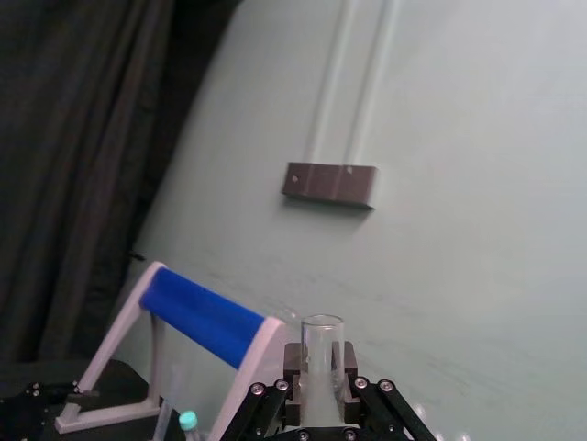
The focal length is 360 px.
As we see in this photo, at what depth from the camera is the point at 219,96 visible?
50.21 inches

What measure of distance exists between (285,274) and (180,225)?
0.524 m

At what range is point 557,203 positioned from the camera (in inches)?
23.43

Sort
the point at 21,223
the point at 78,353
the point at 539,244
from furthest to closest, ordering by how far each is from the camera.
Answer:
the point at 21,223 → the point at 78,353 → the point at 539,244

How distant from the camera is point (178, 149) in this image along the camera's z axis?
1.375 m

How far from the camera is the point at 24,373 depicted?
675 mm

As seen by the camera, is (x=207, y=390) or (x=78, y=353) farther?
(x=207, y=390)

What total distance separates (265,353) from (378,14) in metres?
0.877

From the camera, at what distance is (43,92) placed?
1.008m

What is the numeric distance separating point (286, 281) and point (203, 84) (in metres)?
0.871

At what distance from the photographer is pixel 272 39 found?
1154mm

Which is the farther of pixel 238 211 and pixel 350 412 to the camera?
pixel 238 211

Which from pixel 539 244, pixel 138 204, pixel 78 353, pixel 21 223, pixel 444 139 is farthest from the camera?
pixel 138 204

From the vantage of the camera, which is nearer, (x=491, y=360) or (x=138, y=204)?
(x=491, y=360)

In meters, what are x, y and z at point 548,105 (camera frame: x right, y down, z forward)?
(0.447, -0.215, 0.634)

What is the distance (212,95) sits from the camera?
1.307m

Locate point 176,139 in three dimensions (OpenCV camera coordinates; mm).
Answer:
(-418, -302, 1249)

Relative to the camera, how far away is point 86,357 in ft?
2.917

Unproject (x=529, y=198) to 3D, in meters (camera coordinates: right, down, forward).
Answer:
(0.403, -0.048, 0.621)

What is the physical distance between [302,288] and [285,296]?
0.054m

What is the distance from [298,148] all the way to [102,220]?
1.748ft

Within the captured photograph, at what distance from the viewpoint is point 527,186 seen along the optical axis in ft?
2.059

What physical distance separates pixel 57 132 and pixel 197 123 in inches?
18.24
